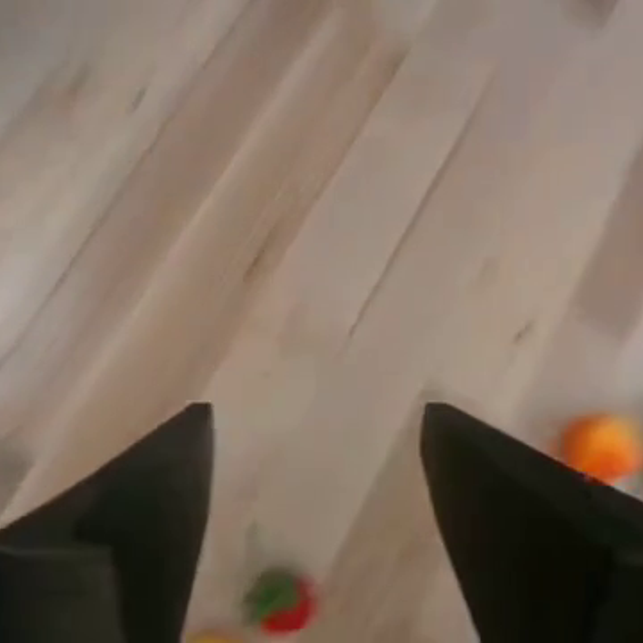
**Question:** Is the small orange-yellow fruit located at <602, 449> positioned to the left or right of the gripper in this frame?
**Answer:** Right

**Question:** How far is the small red strawberry located at <281, 595> from the fingertips, broken down into sideways, up-down and forward-back?
**Answer:** Left: 0.8 centimeters / down: 13.0 centimeters / forward: 9.0 centimeters

**Question:** Could you estimate how far the small orange-yellow fruit located at <602, 449> is from the camera?
**Answer:** Roughly 26.2 centimeters

